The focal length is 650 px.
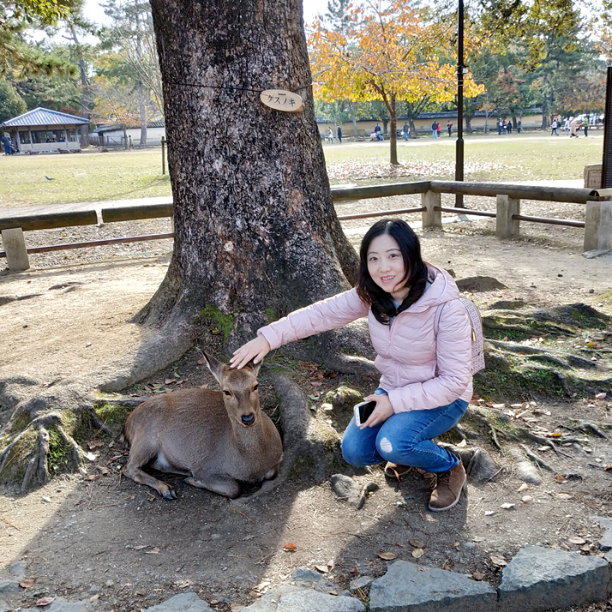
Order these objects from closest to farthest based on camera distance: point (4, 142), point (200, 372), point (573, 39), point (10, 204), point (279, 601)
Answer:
point (279, 601), point (200, 372), point (573, 39), point (10, 204), point (4, 142)

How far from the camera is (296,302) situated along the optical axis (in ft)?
17.3

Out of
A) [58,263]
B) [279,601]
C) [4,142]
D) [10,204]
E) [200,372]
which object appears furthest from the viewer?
[4,142]

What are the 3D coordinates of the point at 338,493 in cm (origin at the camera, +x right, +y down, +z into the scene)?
(20, 114, 397)

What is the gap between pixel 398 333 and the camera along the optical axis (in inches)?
144

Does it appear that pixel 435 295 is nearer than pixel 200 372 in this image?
Yes

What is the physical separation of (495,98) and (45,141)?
151ft

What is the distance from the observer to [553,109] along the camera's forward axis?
2693 inches

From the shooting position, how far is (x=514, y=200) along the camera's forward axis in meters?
11.9

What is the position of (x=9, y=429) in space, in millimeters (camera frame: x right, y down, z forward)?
(-2111, 880, 4633)

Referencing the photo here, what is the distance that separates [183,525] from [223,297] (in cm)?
207

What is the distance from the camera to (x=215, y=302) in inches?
212

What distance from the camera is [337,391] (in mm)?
4741

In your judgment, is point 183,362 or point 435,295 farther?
point 183,362

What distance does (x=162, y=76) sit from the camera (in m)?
5.38

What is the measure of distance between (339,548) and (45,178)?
31.9m

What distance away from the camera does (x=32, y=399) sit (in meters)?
4.67

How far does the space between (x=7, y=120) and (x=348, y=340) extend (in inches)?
2720

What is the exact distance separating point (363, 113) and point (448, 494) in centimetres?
7532

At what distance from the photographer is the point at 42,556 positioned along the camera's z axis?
11.5ft

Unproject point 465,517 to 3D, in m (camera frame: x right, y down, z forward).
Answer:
(0.89, 1.19, 3.66)

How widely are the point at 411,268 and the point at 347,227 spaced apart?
10778mm

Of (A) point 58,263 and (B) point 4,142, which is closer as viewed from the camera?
(A) point 58,263
